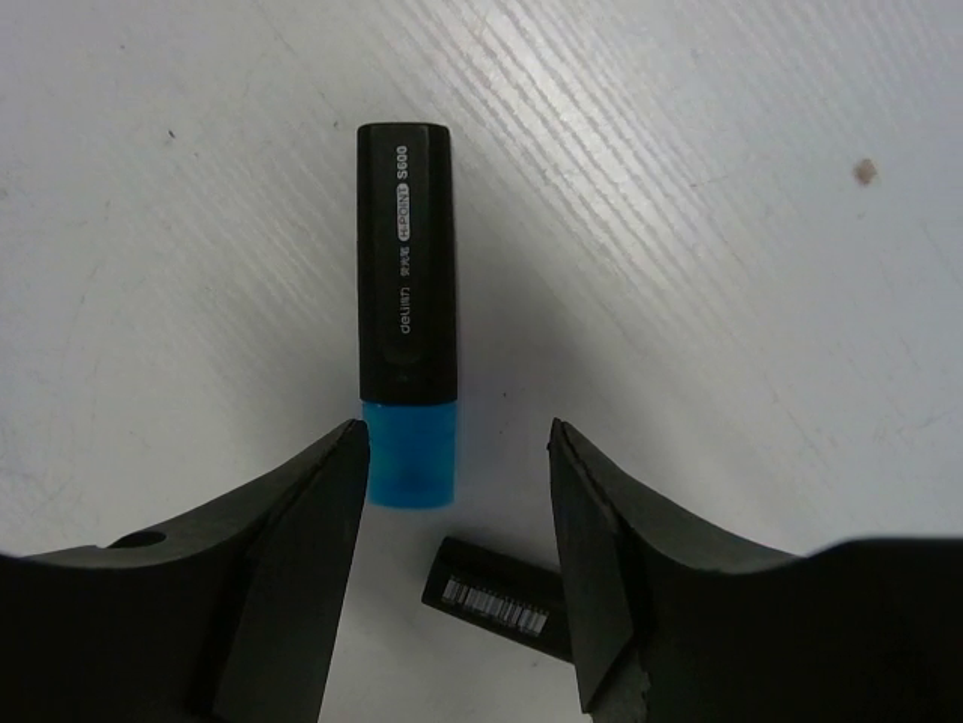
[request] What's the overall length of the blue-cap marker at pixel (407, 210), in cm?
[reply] Approximately 10.4 centimetres.
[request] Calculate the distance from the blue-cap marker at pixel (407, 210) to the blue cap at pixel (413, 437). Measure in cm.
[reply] Approximately 6.1 centimetres.
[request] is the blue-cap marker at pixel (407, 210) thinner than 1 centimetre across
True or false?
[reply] False.
